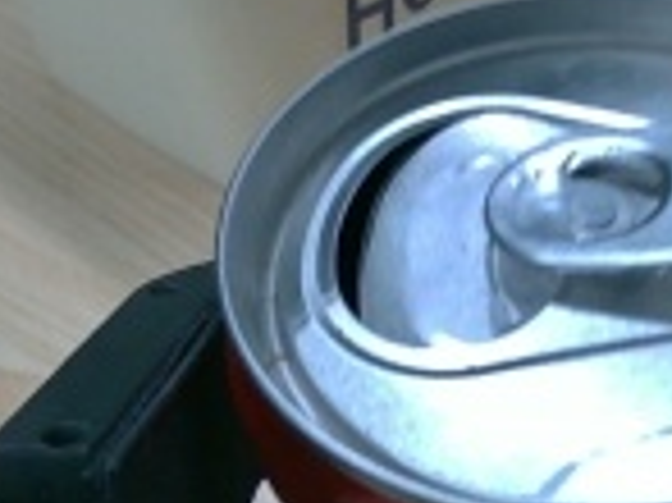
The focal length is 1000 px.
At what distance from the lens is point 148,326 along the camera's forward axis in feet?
0.287

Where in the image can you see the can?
[605,372]

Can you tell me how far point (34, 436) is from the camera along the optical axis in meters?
0.072

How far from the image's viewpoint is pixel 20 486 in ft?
0.231

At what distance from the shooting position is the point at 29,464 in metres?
0.070

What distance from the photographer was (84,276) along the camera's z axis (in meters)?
0.299

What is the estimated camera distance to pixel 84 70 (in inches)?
13.38

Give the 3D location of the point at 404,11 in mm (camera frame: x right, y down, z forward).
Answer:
(21, -70, 290)

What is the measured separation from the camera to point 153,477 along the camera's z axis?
0.076 metres

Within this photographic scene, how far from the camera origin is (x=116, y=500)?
0.070 metres

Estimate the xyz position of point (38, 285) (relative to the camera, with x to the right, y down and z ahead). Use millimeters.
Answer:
(-83, 10, 301)
